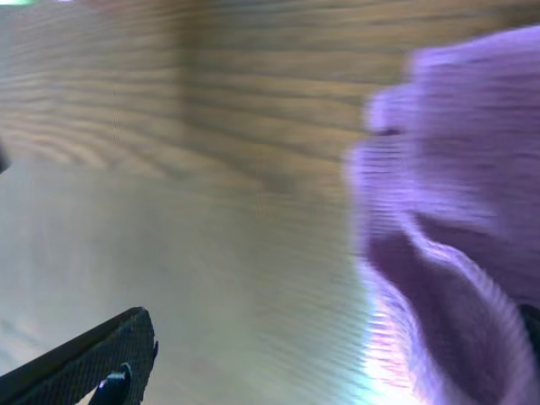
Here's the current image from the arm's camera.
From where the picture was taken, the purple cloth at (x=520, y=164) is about 4.4 inches away.
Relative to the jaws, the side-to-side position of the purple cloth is 2.4 inches to the right.
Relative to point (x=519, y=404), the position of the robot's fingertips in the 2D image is higher.
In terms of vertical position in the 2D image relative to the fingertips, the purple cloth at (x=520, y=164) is further up.
